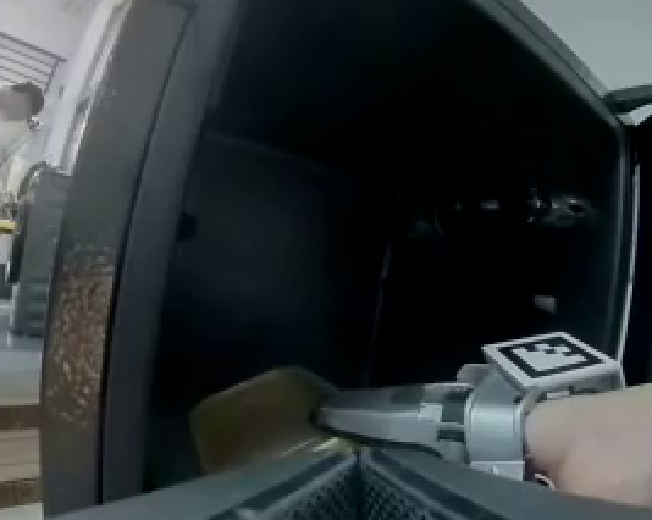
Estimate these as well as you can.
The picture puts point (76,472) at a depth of 116 millimeters.
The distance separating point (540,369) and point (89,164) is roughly 236 millimeters.
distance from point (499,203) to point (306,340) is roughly 302 millimeters
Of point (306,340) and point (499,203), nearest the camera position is point (499,203).
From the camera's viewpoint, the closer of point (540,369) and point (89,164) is point (89,164).
